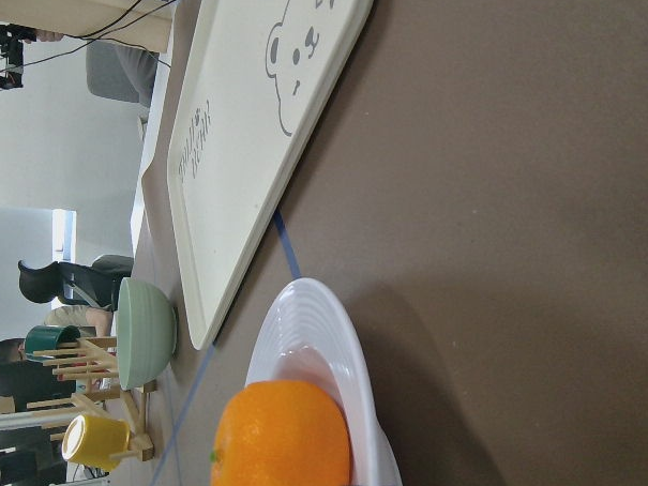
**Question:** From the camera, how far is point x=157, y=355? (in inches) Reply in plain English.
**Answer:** As far as I can tell, point x=157, y=355 is 22.3 in from the camera.

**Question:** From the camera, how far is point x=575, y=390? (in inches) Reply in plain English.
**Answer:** As far as I can tell, point x=575, y=390 is 5.4 in from the camera.

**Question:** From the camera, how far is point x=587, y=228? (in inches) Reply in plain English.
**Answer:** As far as I can tell, point x=587, y=228 is 5.4 in from the camera.

